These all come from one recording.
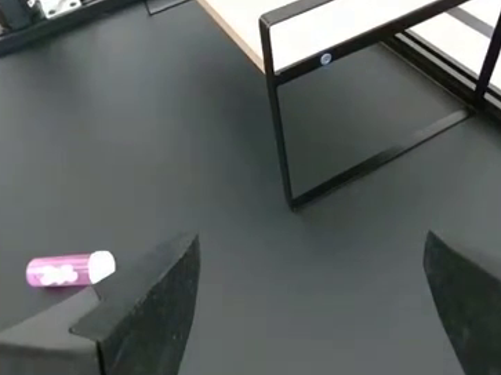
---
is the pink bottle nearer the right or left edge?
left

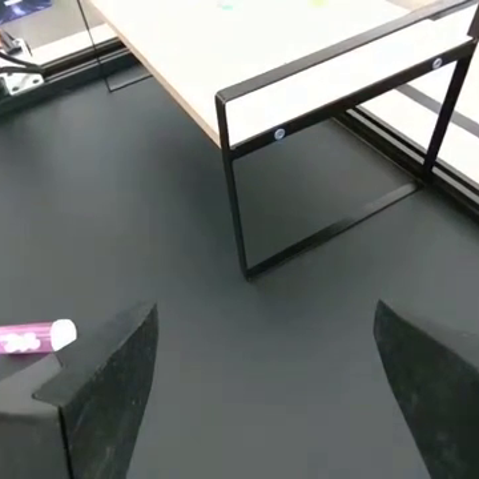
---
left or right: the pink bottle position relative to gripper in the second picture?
left

